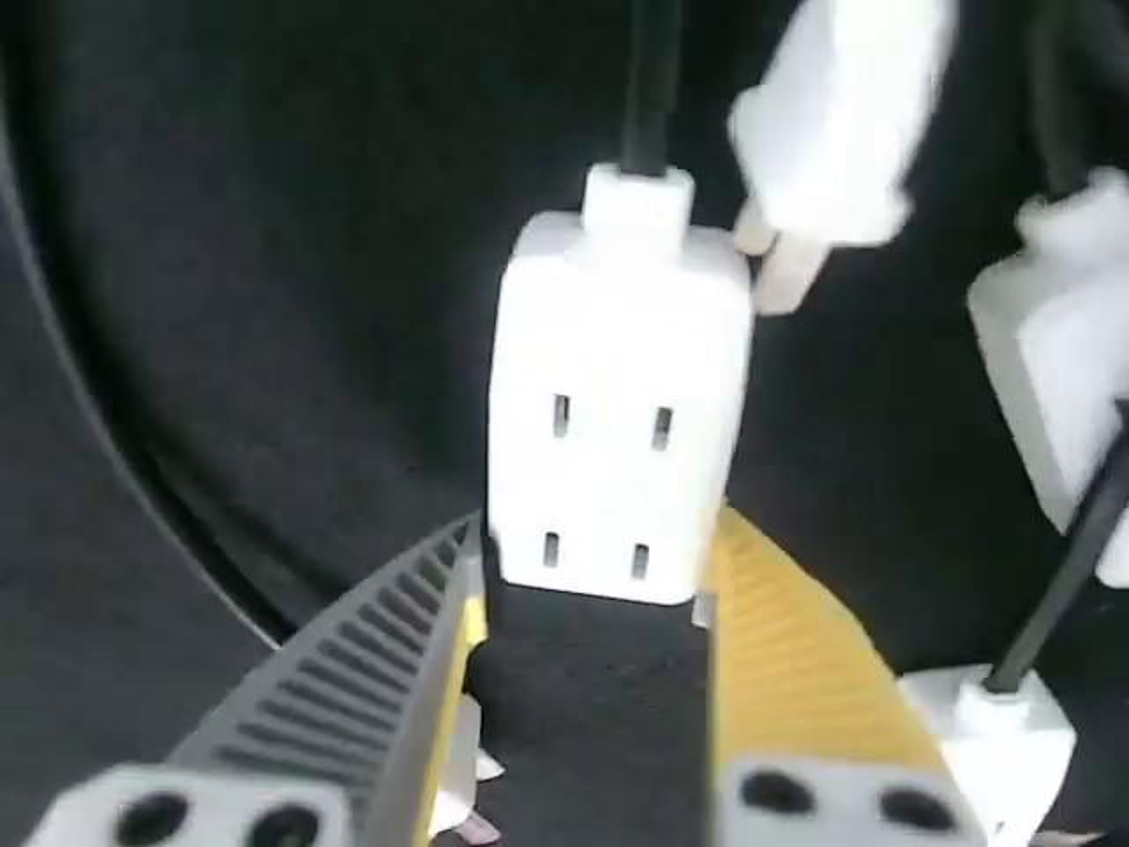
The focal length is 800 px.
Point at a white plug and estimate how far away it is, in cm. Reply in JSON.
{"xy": [625, 304], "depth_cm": 8.6}
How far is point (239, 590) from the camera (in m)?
0.12
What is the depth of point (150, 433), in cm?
11.6
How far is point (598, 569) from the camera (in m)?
0.11
